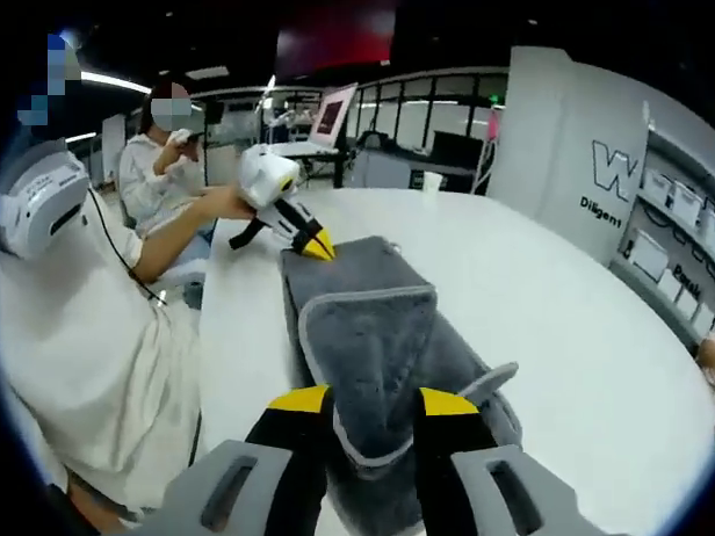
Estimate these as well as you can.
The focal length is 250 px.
Give me the depth of pixel (229, 256). (Unit: cm) Number only.
Answer: 37.6
Is pixel (420, 317) nearer to the camera than pixel (503, 95), or the other way round?
Answer: pixel (420, 317)
Need to know the nearer one: pixel (187, 219) or pixel (498, 256).
Answer: pixel (187, 219)
Figure out the depth difference between pixel (460, 137) and the closer pixel (363, 269)
(Unit: cm) Number only.
Answer: 270.0
Estimate the real-world distance between pixel (187, 219) and pixel (460, 137). (Unit: cm) Number only.
Answer: 374.0
Pixel (503, 95) and pixel (363, 269): distance (cm)? Number only.
Answer: 403.4
What's the distance between pixel (498, 256) and pixel (420, 317) (cm)? Number only.
Answer: 36.1
